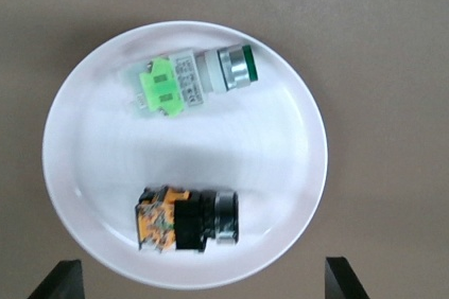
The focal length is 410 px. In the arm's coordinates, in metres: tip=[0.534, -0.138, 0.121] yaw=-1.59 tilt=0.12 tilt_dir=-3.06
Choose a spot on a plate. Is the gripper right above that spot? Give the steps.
Plate: at (90, 162)
Spot straight below the gripper: (210, 159)
Gap right in the image ≈ -0.082 m
Gap up in the image ≈ 0.000 m
Image right, in the arm's axes = (cos(yaw), sin(yaw)) = (cos(-1.59), sin(-1.59)) = (-0.019, -1.000)
Image up, in the arm's axes = (-sin(yaw), cos(yaw)) = (1.000, -0.019)
Move = gap right × image right + gap up × image up = -0.082 × (-0.019, -1.000) + 0.000 × (1.000, -0.019) = (0.002, 0.082) m
Goal = tip + move = (0.534, -0.138) + (0.002, 0.082) = (0.536, -0.056) m
Length of the move = √(0.002² + 0.082²) = 0.082 m
Lined up (within 0.02 m)? 0.082 ≥ 0.02, so no
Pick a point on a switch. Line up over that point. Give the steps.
Switch: at (183, 218)
Spot straight below the gripper: (210, 159)
Gap right in the image ≈ -0.017 m
Gap up in the image ≈ -0.029 m
Image right, in the arm's axes = (cos(yaw), sin(yaw)) = (cos(-1.59), sin(-1.59)) = (-0.019, -1.000)
Image up, in the arm's axes = (-sin(yaw), cos(yaw)) = (1.000, -0.019)
Move = gap right × image right + gap up × image up = -0.017 × (-0.019, -1.000) + (-0.029) × (1.000, -0.019) = (-0.029, 0.018) m
Goal = tip + move = (0.534, -0.138) + (-0.029, 0.018) = (0.505, -0.120) m
Length of the move = √((-0.029)² + 0.018²) = 0.034 m
Already lined up (within 0.02 m)? 0.034 ≥ 0.02, so no
